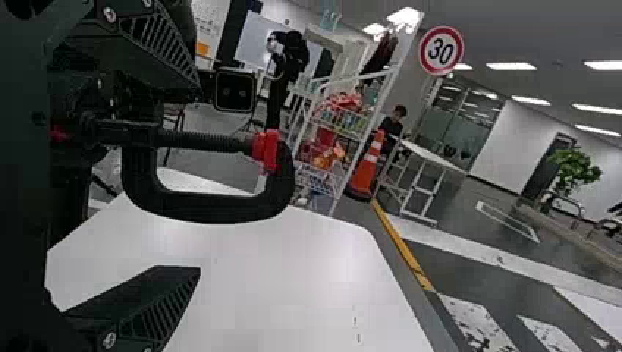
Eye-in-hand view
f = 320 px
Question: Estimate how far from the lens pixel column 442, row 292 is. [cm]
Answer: 230.0

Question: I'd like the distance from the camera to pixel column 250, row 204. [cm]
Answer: 21.1

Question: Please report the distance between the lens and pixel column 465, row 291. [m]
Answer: 2.445

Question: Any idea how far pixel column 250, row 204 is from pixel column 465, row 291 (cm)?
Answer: 268.4

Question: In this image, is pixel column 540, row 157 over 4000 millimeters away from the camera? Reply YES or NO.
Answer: YES

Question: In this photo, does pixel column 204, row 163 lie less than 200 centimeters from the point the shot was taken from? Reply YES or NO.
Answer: NO

